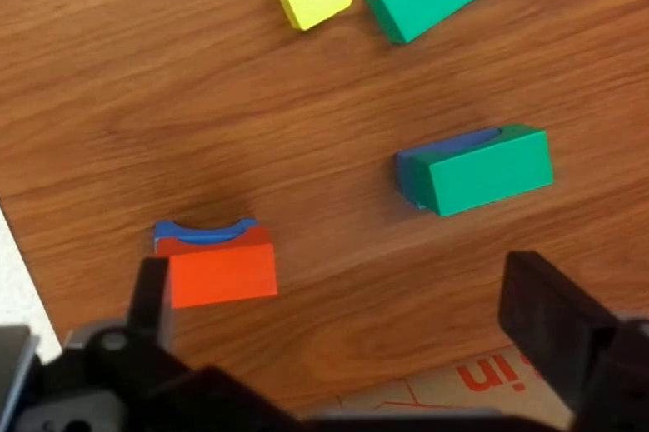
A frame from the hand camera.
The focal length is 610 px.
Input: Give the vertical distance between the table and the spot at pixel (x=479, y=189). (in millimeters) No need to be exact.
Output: 59 mm
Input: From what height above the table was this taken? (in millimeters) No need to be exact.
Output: 351 mm
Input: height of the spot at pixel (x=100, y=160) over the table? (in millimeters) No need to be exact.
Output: 0 mm
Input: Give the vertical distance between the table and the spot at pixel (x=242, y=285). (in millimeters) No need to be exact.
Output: 40 mm
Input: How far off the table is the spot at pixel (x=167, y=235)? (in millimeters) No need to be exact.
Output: 18 mm
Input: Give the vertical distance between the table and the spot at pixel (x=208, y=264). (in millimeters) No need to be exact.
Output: 40 mm
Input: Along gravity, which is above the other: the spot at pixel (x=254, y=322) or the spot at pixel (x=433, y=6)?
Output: the spot at pixel (x=433, y=6)
